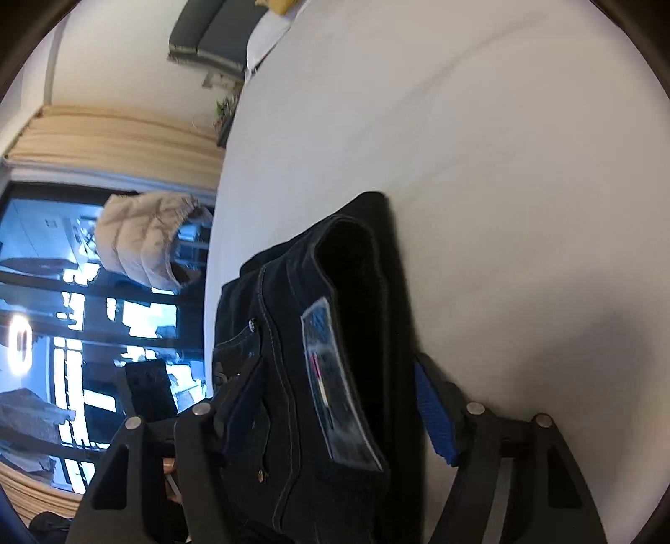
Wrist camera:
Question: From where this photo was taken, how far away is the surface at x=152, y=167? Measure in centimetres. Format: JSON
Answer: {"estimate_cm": 121.6}

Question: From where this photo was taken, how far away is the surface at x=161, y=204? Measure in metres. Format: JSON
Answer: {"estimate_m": 1.008}

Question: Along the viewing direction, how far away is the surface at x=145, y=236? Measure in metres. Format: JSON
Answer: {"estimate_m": 0.980}

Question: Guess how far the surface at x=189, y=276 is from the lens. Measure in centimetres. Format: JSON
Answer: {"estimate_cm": 128.3}

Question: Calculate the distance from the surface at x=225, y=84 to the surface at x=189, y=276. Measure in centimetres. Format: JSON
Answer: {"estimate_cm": 132.5}

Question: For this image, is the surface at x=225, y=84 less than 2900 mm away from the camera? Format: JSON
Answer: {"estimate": true}

